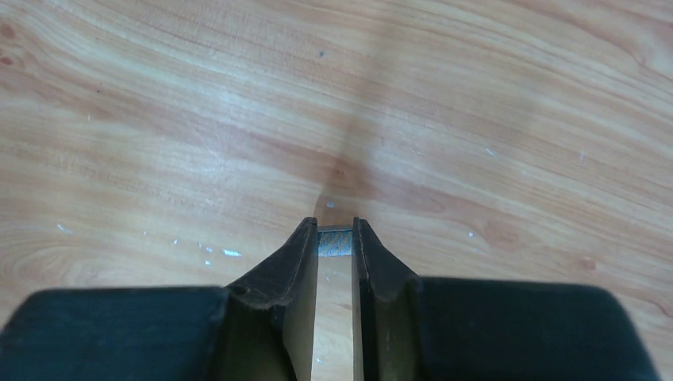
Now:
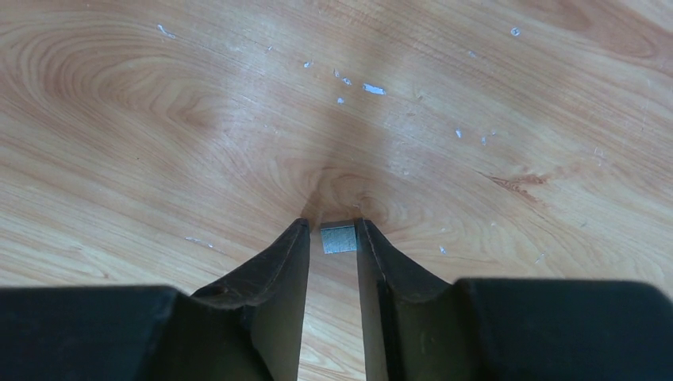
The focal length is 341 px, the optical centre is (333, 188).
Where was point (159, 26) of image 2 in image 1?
[58, 225]
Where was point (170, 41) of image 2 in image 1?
[68, 235]
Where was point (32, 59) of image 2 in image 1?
out of view
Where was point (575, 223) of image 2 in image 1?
hidden
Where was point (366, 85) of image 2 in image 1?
[224, 250]
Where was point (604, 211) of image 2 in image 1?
hidden
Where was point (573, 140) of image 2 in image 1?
hidden
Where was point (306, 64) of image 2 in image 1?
[175, 241]
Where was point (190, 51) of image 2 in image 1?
[85, 240]
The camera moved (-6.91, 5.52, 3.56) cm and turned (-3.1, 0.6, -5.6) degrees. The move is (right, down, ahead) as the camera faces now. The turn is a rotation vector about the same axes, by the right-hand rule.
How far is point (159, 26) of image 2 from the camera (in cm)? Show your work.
Same point in image 1: (58, 225)
Lens distortion: small
Corrected for the turn = (58, 225) rotated by (3.1, -0.6, 5.6) degrees = (51, 179)
Disparity in y = 179 − 26 = 153 px
Pixels from centre = 179 − 188 = -9 px
Depth = (focal length × move down − pixels from centre × move ahead) ÷ disparity = (341 × 5.52 − (-9) × 3.56) ÷ 153 = (1882.32 − (-32.04)) ÷ 153 = 1914.36 ÷ 153 = 12.5 cm
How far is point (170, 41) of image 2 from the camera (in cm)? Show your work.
Same point in image 1: (68, 235)
Lens distortion: small
Corrected for the turn = (68, 235) rotated by (3.1, -0.6, 5.6) degrees = (61, 190)
Disparity in y = 190 − 41 = 149 px
Pixels from centre = 190 − 188 = 2 px
Depth = (focal length × move down − pixels from centre × move ahead) ÷ disparity = (341 × 5.52 − 2 × 3.56) ÷ 149 = (1882.32 − 7.12) ÷ 149 = 1875.2 ÷ 149 = 12.6 cm
